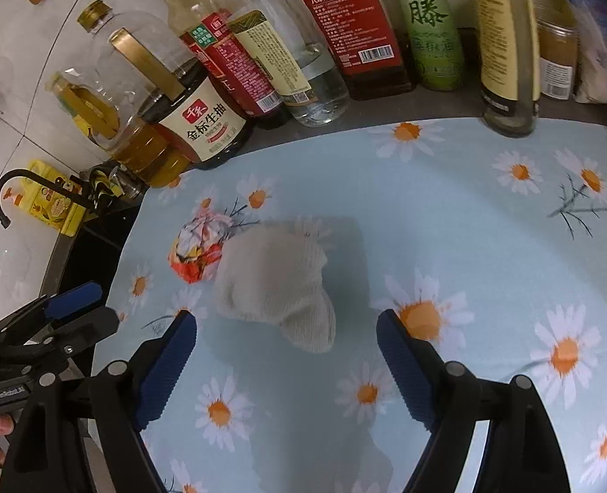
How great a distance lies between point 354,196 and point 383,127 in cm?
7.7

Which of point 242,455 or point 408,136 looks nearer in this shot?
point 242,455

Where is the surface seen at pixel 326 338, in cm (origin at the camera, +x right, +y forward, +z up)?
(1.3, 14.7, -5.2)

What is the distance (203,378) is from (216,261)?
0.100 meters

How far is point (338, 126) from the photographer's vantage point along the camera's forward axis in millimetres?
244

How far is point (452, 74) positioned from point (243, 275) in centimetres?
24.8

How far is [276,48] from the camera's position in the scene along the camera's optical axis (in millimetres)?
171

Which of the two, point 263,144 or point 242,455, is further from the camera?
point 263,144

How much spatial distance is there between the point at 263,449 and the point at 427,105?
31.2 cm

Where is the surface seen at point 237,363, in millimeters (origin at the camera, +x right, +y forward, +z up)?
(-49, 188, -90)

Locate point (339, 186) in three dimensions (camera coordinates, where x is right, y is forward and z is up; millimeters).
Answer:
(29, 214, 49)

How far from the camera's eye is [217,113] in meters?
0.256

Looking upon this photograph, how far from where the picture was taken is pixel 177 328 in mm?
93

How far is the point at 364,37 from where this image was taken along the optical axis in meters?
0.175

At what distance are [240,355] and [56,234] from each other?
2.500 ft

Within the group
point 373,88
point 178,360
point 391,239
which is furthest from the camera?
point 373,88

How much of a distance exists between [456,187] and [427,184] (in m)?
0.022

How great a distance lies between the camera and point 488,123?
169 mm

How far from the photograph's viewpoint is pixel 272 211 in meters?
0.235

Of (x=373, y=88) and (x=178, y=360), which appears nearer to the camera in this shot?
(x=178, y=360)

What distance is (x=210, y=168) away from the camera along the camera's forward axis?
1.017 feet

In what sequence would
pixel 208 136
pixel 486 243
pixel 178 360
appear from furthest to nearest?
pixel 208 136 > pixel 486 243 > pixel 178 360

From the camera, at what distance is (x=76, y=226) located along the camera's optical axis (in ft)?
1.808
